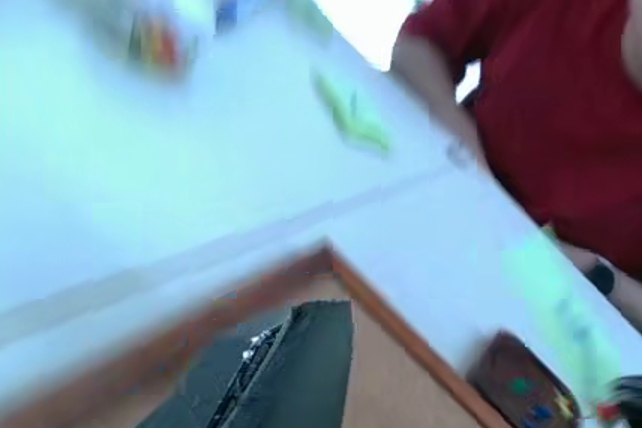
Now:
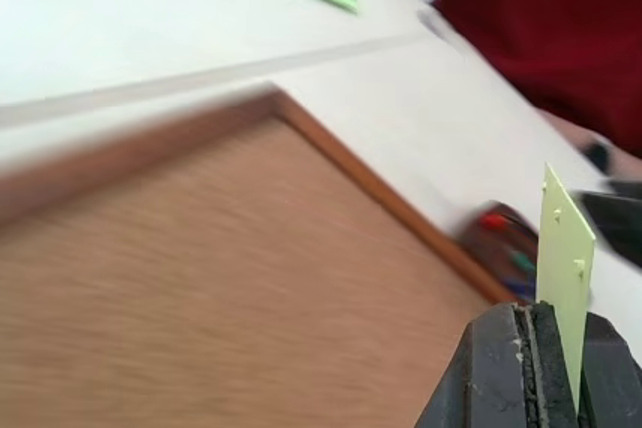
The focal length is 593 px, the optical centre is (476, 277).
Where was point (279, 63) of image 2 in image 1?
[326, 212]
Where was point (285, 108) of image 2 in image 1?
[335, 262]
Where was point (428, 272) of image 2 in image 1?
[448, 415]
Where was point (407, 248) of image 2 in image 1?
[430, 392]
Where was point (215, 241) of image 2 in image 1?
hidden
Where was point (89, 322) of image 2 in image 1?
out of view
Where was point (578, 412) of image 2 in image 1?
on the gripper
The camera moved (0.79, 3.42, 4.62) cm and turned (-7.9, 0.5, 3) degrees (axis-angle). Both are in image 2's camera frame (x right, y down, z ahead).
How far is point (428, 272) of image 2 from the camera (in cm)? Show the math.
In image 1: (448, 415)
Lens distortion: small
With the camera's turn undone = (448, 415) rotated by (7.9, -0.5, -3) degrees = (448, 332)
Parallax in y = 332 - 272 = 60 px
Pixels from centre = 332 - 277 = 55 px
Depth = (focal length · move down - pixels from centre · move ahead) / parallax = (593 · 3.42 - 55 · 4.62) / 60 = (2028.06 - 254.1) / 60 = 1773.96 / 60 = 29.6 cm
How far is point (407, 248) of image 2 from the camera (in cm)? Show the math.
In image 1: (430, 392)
Lens distortion: small
With the camera's turn undone = (430, 392) rotated by (7.9, -0.5, -3) degrees = (429, 311)
Parallax in y = 311 - 248 = 63 px
Pixels from centre = 311 - 277 = 34 px
Depth = (focal length · move down - pixels from centre · move ahead) / parallax = (593 · 3.42 - 34 · 4.62) / 63 = (2028.06 - 157.08) / 63 = 1870.98 / 63 = 29.7 cm
